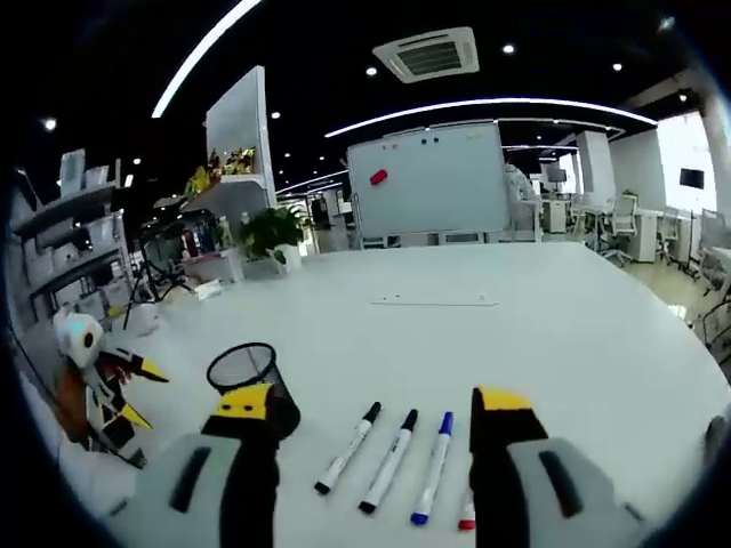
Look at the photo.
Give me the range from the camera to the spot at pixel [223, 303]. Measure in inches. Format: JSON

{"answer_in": 29.6}

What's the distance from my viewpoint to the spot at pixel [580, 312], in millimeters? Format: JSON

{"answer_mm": 334}

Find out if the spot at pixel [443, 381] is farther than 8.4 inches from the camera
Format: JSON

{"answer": true}

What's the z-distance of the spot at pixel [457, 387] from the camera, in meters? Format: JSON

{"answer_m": 0.265}

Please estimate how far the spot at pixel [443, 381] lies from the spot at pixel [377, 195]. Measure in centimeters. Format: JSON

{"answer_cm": 123.7}

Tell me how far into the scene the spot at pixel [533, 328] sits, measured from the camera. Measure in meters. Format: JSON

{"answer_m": 0.340}

